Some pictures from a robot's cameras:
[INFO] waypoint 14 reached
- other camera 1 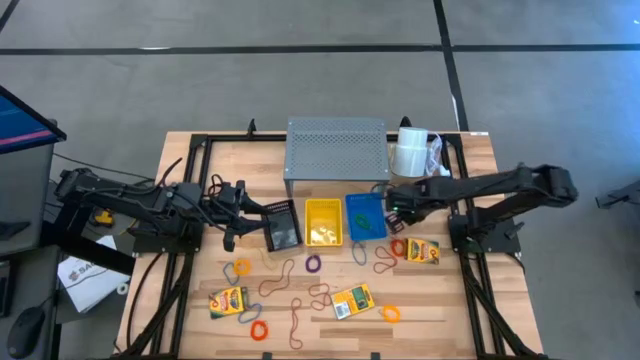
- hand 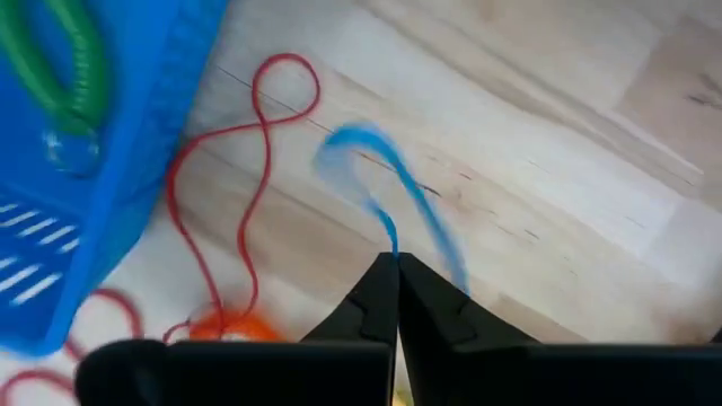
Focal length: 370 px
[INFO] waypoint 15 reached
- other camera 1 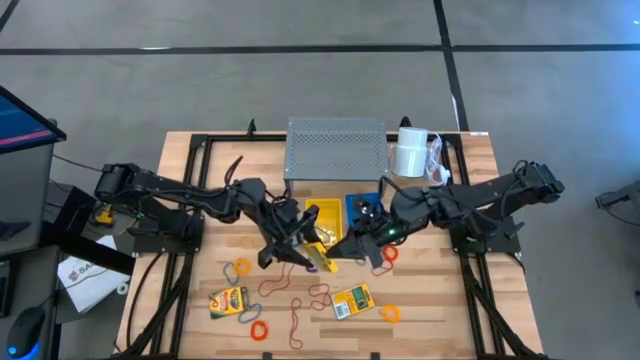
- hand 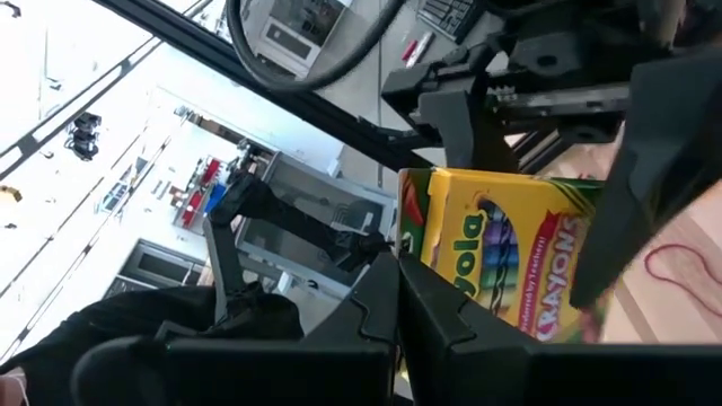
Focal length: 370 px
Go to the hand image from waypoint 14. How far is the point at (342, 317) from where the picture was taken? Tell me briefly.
6.6 cm from the camera.
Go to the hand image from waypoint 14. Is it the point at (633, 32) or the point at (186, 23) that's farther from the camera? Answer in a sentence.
The point at (633, 32) is the farther one.
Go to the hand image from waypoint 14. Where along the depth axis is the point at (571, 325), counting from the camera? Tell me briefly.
Maybe 16.6 cm.
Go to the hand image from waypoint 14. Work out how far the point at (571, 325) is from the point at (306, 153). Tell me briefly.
Approximately 14.1 cm.
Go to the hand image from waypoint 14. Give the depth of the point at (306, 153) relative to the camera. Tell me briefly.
14.8 cm or so.
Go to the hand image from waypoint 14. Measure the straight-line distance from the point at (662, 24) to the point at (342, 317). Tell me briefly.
Somewhere around 16.7 cm.
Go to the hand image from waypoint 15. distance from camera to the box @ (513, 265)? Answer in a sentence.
It's roughly 12.2 cm from the lens.
